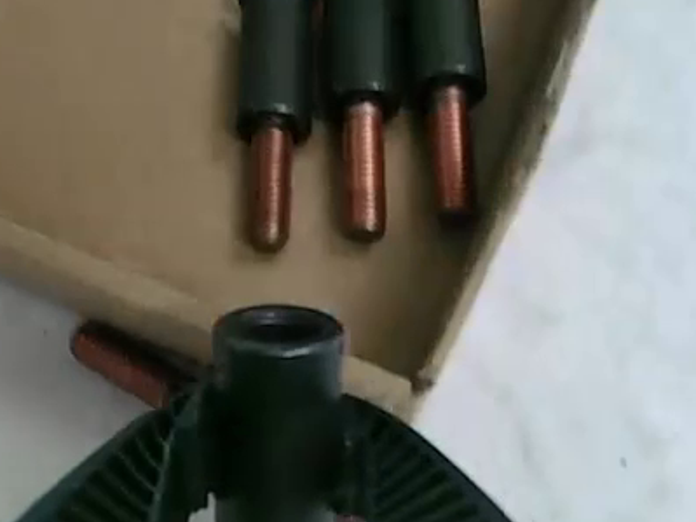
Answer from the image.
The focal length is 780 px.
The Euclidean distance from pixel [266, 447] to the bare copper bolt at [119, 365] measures 9.1 cm.
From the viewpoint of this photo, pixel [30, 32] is 25.1 cm away.
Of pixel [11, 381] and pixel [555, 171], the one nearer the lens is pixel [11, 381].
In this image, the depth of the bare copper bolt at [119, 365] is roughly 19.4 cm.
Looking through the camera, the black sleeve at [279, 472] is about 11.6 cm away.
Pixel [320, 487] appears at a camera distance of 12.0 cm.
